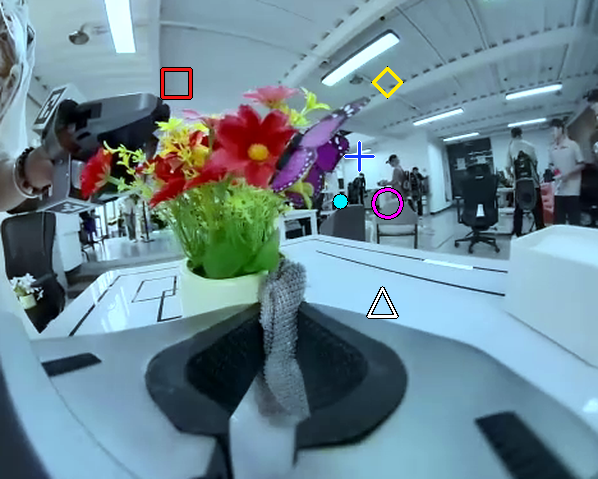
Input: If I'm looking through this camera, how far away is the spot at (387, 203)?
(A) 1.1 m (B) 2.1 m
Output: B
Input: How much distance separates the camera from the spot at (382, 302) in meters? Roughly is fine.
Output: 0.2 m
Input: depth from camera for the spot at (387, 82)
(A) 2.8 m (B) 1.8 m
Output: A
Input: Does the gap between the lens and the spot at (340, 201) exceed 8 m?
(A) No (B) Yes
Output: A
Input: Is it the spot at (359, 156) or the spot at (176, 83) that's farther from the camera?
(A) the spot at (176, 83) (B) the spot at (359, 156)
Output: B
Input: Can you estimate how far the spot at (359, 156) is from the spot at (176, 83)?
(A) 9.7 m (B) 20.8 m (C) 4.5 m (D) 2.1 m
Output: C
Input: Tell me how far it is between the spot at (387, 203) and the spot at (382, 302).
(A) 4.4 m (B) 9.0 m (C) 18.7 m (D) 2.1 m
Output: D
